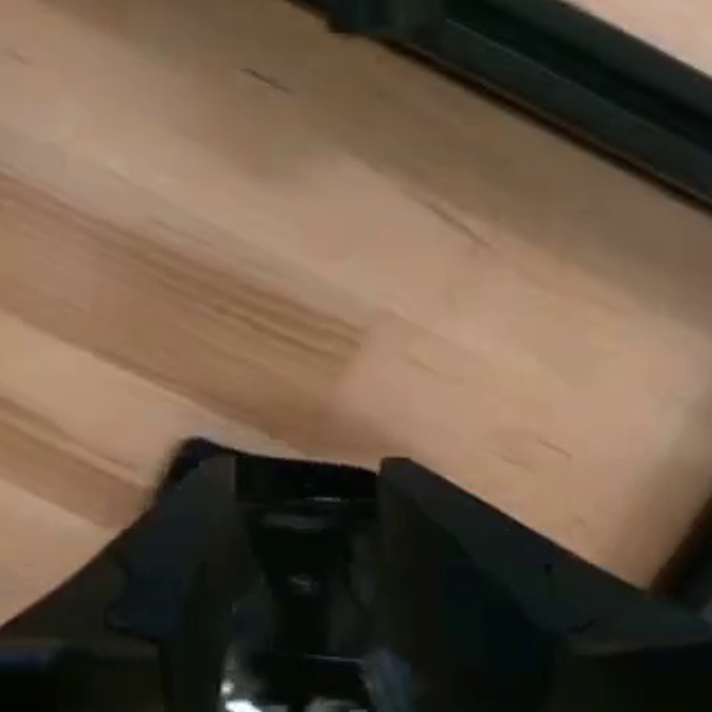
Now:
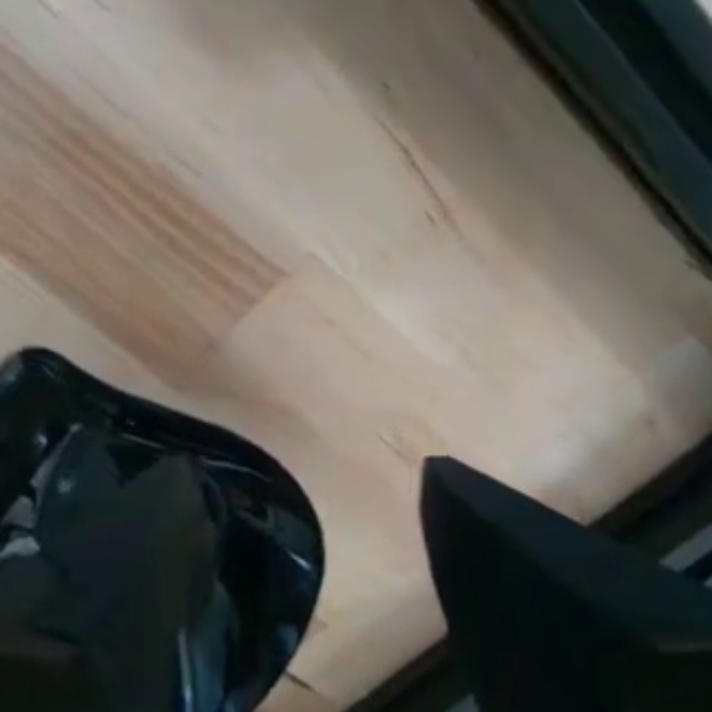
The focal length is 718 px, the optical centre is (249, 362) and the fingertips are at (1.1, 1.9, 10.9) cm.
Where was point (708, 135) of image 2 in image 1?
[681, 123]
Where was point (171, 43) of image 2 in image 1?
[226, 181]
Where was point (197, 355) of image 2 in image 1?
[314, 414]
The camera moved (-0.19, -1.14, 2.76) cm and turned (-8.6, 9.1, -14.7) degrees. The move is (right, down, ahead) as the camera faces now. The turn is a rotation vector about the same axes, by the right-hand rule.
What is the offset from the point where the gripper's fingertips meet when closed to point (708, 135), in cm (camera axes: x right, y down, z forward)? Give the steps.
Same point in image 1: (681, 123)
Lens distortion: small
Without the rotation = (681, 123) rotated by (8.6, -9.1, 14.7) degrees = (612, 126)
Shift in x = 612 - 708 = -96 px
Pixels from centre = 612 - 249 = 363 px
Depth = (focal length * move right - pixels from centre * move ahead) / shift = (718 * (-0.19) - 363 * 2.76) / (-96) = (-136.42 - 1001.88) / (-96) = -1138.3 / (-96) = 11.9 cm
Right of the camera = (x - centre x) * depth / focal length = (708 - 249) * 11.9 / 718 = 7.6 cm
Down from the camera = (y - centre y) * depth / focal length = (135 - 362) * 11.9 / 718 = -3.8 cm
Offset = (right, down, depth) - fingertips = (7.6, -3.8, 11.9) - (1.1, 1.9, 10.9) = (6.5, -5.7, 1.0) cm
Would closing now pinch that exact spot? no
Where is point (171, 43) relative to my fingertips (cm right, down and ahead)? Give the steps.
Same point in image 1: (226, 181)
Lens distortion: small
Without the rotation = (226, 181) rotated by (8.6, -9.1, 14.7) degrees = (172, 44)
Shift in x = 172 - 171 = 1 px, too small to triangulate
Estimated depth ~ 13.0 cm
Right of the camera = (x - centre x) * depth / focal length = (171 - 249) * 13.0 / 718 = -1.4 cm
Down from the camera = (y - centre y) * depth / focal length = (43 - 362) * 13.0 / 718 = -5.8 cm
Offset = (right, down, depth) - fingertips = (-1.4, -5.8, 13.0) - (1.1, 1.9, 10.9) = (-2.5, -7.7, 2.1) cm
Would closing now pinch that exact spot? no
